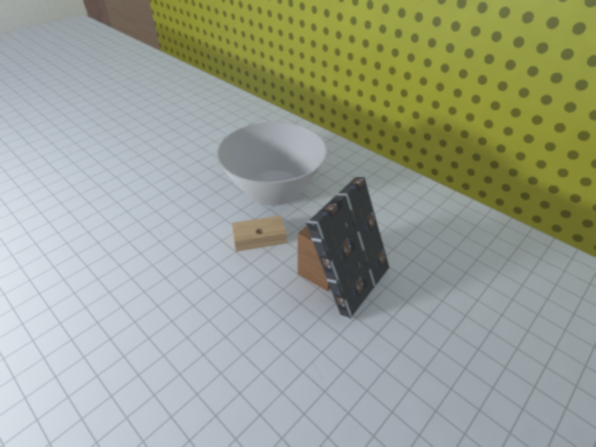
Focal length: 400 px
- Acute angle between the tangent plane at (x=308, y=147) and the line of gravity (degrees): 26
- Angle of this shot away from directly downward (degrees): 46
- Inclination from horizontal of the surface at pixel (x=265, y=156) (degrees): 61
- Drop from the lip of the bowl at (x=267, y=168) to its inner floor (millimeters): 67
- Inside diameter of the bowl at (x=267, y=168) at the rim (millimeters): 151
